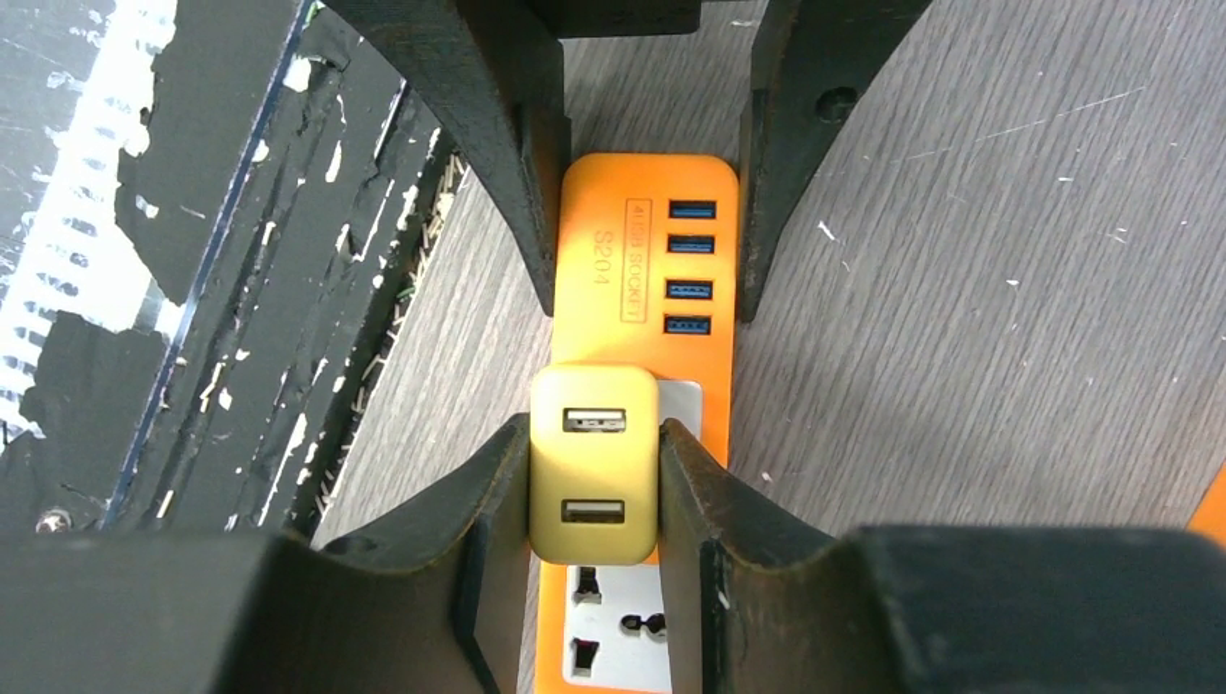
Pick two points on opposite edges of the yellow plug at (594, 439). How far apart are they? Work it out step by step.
Actual span ≈ 3.9 cm
Edge pixels: (594, 365), (594, 563)
Apparent span = 563 - 365 = 198 px
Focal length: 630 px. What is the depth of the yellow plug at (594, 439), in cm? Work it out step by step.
Depth = focal length × actual span / apparent span = 630 × 3.9 / 198 = 12.4 cm
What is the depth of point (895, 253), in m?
0.19
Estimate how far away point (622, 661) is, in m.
0.16
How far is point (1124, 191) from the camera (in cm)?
18.5
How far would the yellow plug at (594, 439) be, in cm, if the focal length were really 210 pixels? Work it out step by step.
Depth = focal length × actual span / apparent span = 210 × 3.9 / 198 = 4.1 cm
